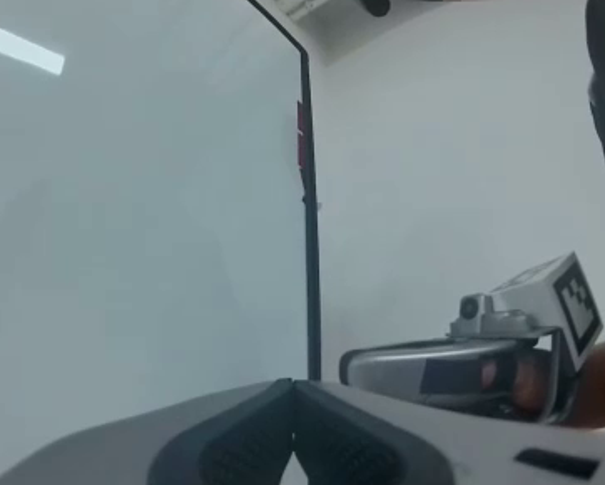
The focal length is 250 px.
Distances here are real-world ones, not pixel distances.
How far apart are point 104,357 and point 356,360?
15.0 centimetres

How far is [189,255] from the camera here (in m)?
0.174

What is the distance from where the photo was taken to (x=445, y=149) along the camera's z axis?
31.82 inches

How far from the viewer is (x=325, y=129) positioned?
106.6 centimetres

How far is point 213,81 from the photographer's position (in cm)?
22.5

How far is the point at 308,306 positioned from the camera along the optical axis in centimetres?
26.2

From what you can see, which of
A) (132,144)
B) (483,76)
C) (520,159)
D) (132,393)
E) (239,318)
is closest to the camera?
(132,393)

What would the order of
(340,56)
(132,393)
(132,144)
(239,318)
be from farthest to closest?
(340,56), (239,318), (132,144), (132,393)

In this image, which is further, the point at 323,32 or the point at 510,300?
the point at 323,32

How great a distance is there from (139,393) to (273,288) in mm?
141

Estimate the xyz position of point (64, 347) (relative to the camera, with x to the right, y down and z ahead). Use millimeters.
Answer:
(-128, 55, 97)

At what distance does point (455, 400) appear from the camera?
0.123 meters

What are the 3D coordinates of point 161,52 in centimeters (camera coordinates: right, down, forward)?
(-12.5, -17.3, 17.9)

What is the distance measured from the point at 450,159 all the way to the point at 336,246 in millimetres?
506

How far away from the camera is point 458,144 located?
78.5 centimetres

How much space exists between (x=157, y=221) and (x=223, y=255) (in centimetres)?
5.8

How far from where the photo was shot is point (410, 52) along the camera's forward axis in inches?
39.94

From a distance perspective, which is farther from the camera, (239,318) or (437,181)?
(437,181)

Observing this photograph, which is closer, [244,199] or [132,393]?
[132,393]

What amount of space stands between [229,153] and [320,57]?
4.652 feet

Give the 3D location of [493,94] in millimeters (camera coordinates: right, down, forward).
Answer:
(717, -561, 750)

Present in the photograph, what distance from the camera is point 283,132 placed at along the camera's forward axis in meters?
0.303

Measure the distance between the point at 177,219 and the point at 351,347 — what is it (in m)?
0.759
